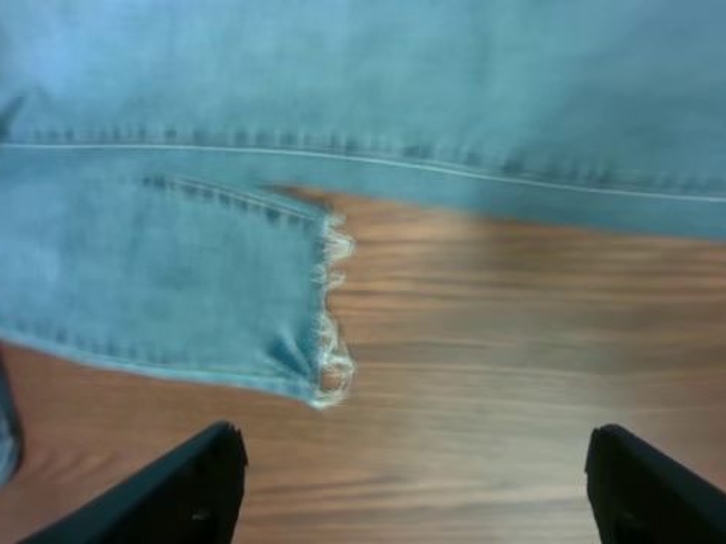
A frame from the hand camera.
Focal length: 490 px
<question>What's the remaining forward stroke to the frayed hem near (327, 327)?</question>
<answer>19.4 cm</answer>
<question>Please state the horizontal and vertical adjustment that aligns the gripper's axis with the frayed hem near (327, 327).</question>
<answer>5.6 cm left; 9.0 cm down</answer>
